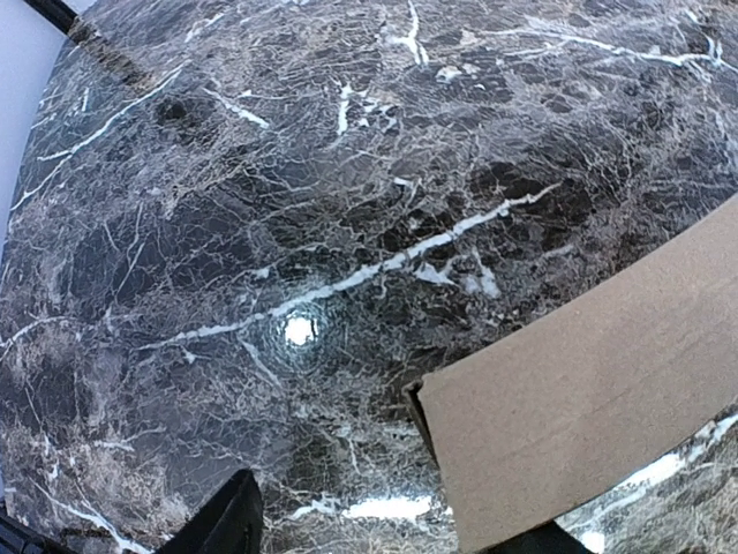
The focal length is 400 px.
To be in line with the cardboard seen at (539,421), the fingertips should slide 3 cm to the right.
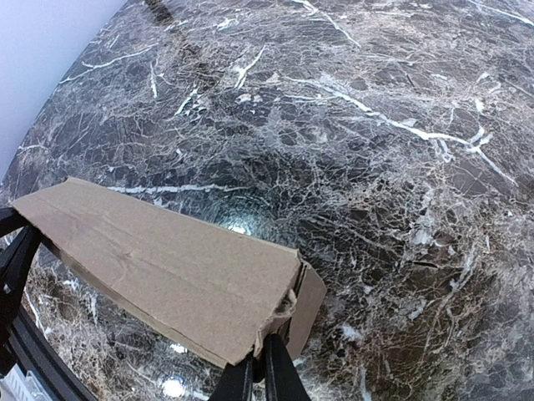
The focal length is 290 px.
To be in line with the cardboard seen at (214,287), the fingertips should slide 2 cm to the left.
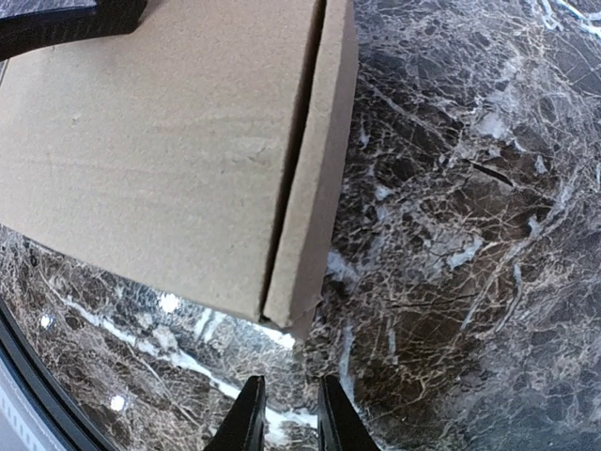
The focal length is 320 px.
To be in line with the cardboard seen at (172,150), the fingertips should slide 3 cm to the left.
